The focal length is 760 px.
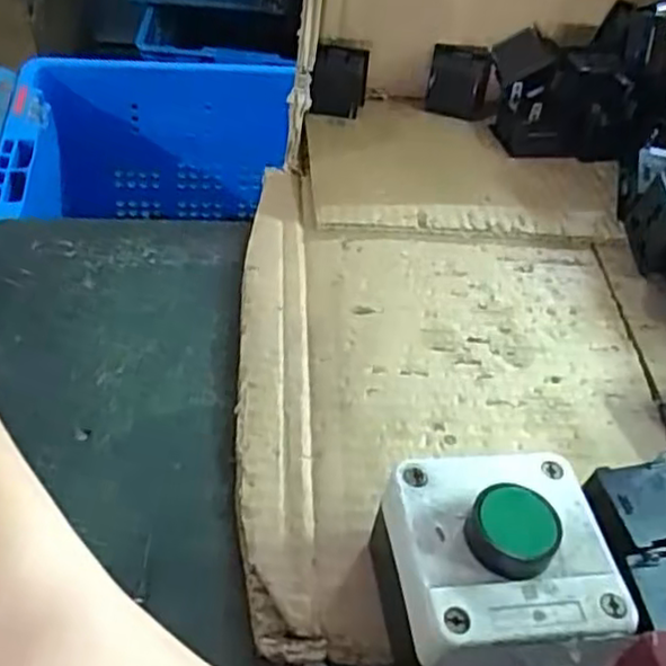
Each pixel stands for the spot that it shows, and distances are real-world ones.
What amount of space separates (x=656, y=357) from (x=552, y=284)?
6.4 centimetres

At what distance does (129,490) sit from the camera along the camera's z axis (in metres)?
0.308

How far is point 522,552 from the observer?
9.67 inches

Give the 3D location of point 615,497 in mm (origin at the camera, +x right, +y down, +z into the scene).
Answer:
(110, 64, 305)

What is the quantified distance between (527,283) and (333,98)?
0.188m

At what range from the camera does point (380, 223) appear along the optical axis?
427mm

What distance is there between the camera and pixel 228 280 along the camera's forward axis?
1.282ft

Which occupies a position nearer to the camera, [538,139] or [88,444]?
[88,444]

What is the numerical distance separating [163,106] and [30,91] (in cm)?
14.4

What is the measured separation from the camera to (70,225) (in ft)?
1.309

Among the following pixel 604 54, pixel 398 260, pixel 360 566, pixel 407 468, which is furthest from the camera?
pixel 604 54

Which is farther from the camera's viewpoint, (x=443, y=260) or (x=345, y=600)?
(x=443, y=260)

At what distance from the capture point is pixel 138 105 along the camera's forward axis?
832mm

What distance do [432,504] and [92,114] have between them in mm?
711

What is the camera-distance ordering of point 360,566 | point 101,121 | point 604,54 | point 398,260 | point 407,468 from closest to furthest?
point 407,468 < point 360,566 < point 398,260 < point 604,54 < point 101,121

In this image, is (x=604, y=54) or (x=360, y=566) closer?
(x=360, y=566)

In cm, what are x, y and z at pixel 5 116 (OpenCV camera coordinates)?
(-31.3, -20.7, 71.0)

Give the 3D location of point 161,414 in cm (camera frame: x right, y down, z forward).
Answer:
(-7.6, 3.5, 33.8)

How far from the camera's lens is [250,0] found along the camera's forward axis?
1.443 metres

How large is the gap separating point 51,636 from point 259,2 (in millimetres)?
1445

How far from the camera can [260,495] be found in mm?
315

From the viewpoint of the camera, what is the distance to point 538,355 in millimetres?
383

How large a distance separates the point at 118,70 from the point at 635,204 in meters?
0.580
